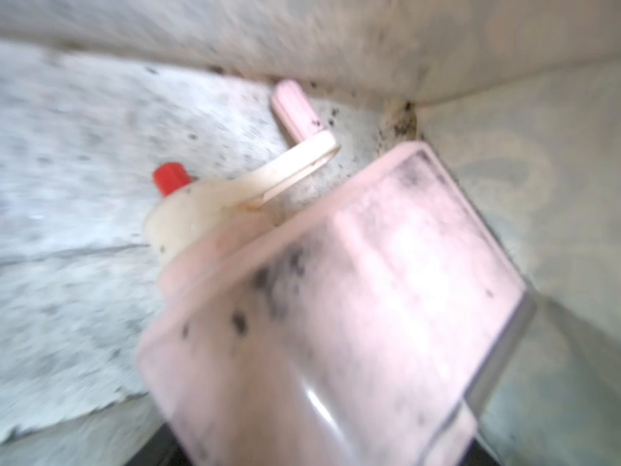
Question: How far is the surface at (392, 371) to the surface at (211, 399)? (Unit: cm) No need to be exact.
Answer: 4 cm

Question: how far is the surface at (416, 449) from the surface at (442, 415) in real life
(Unit: cm) No need to be exact.
Answer: 1 cm

Question: Measure the surface at (200, 414) to the surface at (424, 442), straight line. (Unit: cm) No need to be exact.
Answer: 5 cm

Question: Find the depth of the surface at (424, 442). (Unit: cm) No need to be exact.
Answer: 7 cm

Question: What's the camera depth reading for the surface at (200, 414)? (Unit: cm) No need to be exact.
Answer: 6 cm

Question: Could you check if the surface at (184, 414) is closer to the camera than 2.5 cm?
Answer: no

